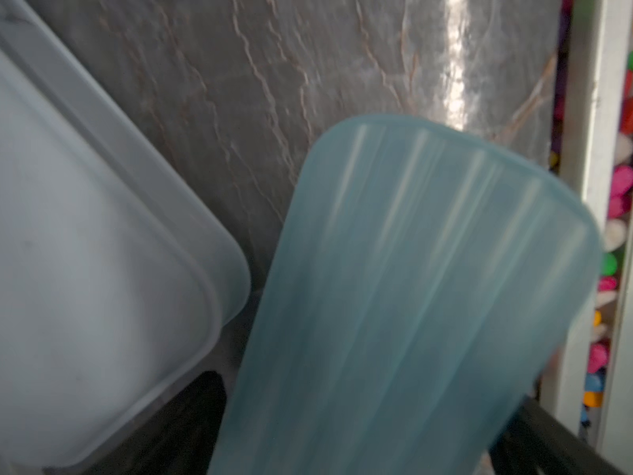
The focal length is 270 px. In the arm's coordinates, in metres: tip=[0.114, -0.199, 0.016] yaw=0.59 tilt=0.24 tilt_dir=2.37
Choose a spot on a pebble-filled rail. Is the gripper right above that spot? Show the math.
Pebble-filled rail: at (619, 206)
Spot straight below the gripper: (345, 368)
Offset right in the image ≈ 0.091 m
Offset up in the image ≈ 0.058 m
Image right, in the arm's axes = (cos(yaw), sin(yaw)) = (cos(0.59), sin(0.59)) = (0.831, 0.556)
Image up, in the arm's axes = (-sin(yaw), cos(yaw)) = (-0.556, 0.831)
Move = offset right * image right + offset up * image up = 0.091 * (0.831, 0.556) + 0.058 * (-0.556, 0.831) = (0.043, 0.099) m
New position = tip + move = (0.114, -0.199) + (0.043, 0.099) = (0.157, -0.100) m
Length of the move = sqrt(0.043^2 + 0.099^2) = 0.108 m
Lined up (within 0.02 m)? 0.108 >= 0.02, so no
